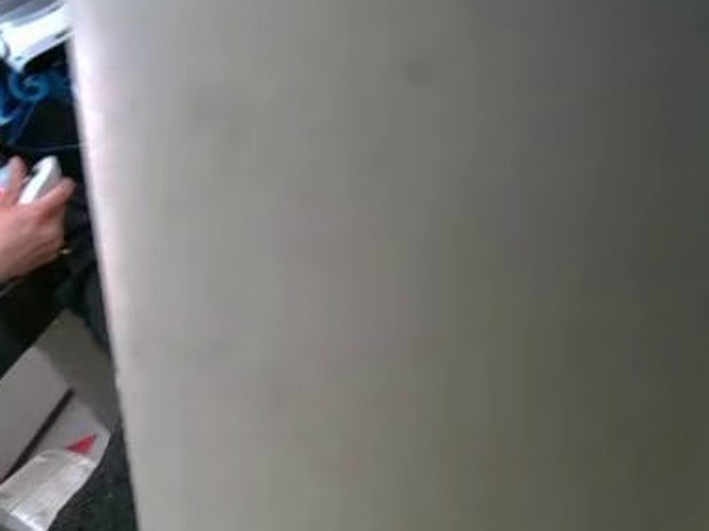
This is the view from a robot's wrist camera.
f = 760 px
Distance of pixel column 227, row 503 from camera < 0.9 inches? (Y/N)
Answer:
N
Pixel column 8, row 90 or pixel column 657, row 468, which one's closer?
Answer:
pixel column 657, row 468
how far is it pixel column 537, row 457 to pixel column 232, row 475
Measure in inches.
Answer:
0.9 inches
